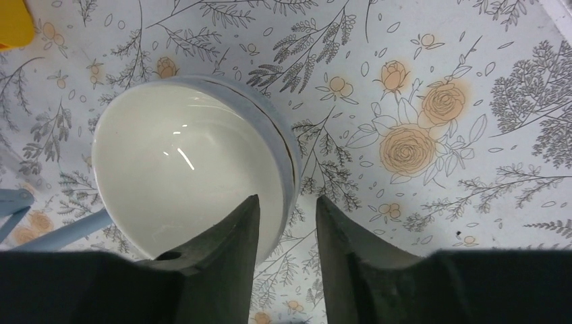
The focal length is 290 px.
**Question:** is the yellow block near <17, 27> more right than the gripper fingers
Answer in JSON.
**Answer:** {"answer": false}

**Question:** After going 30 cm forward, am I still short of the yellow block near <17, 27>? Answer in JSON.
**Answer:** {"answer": false}

